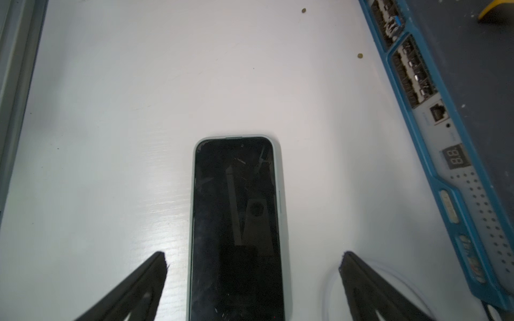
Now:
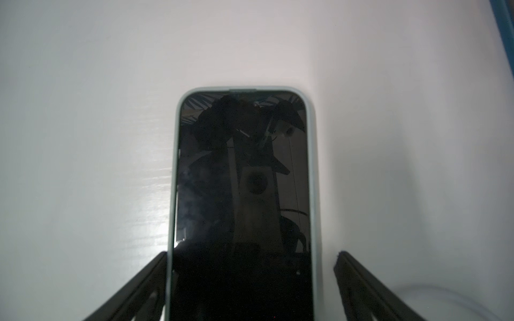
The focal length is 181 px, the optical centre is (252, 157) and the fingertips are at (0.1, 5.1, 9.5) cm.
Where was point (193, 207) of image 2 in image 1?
[205, 219]
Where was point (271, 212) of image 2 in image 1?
[266, 228]
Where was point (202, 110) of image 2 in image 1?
[209, 152]
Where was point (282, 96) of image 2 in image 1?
[258, 140]
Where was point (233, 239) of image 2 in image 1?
[236, 242]
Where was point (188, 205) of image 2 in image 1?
[202, 218]
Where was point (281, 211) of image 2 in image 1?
[271, 225]
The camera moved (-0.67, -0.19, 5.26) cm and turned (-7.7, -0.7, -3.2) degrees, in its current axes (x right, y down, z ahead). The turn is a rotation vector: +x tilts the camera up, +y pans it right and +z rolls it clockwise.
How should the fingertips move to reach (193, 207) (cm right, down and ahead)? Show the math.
Same point in image 1: (205, 219)
Lens distortion: small, but non-square pixels can throw off triangulation
Depth ≈ 9.4 cm
Right of the camera ≈ -3.1 cm
Down from the camera ≈ 2.4 cm
From the fingertips = (right, down, depth) - fingertips = (-3.1, 2.4, 9.4) - (0.1, 5.1, 9.5) = (-3.2, -2.7, -0.1) cm
Between the fingers? no
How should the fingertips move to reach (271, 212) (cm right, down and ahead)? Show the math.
Same point in image 1: (266, 228)
Lens distortion: small, but non-square pixels can throw off triangulation
Depth ≈ 9.4 cm
Right of the camera ≈ 1.0 cm
Down from the camera ≈ 2.7 cm
From the fingertips = (right, down, depth) - fingertips = (1.0, 2.7, 9.4) - (0.1, 5.1, 9.5) = (0.9, -2.4, -0.1) cm
Between the fingers? no
